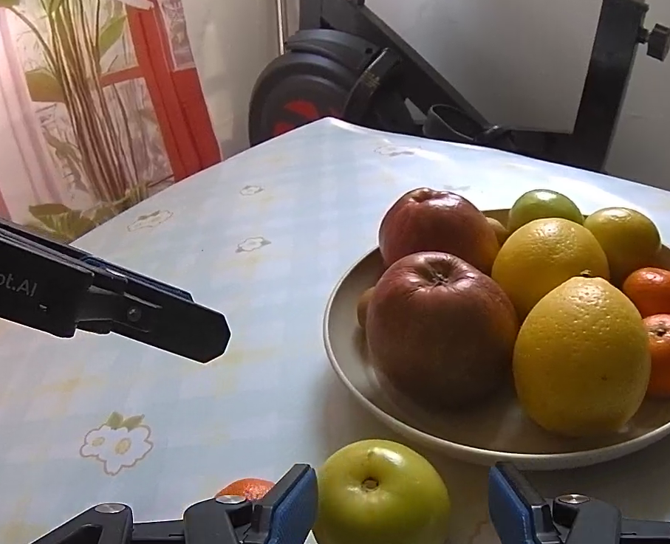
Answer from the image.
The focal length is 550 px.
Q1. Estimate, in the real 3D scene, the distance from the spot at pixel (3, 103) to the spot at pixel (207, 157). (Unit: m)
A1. Just about 0.404 m.

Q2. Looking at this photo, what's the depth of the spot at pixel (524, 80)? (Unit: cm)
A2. Roughly 112.3 cm.

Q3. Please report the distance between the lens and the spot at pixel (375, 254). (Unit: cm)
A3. 31.6 cm from the camera.

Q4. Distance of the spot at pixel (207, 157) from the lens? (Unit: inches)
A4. Close to 39.6 in.

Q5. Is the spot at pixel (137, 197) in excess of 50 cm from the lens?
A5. yes

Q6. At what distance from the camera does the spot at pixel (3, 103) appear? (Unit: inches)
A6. About 27.9 in from the camera.

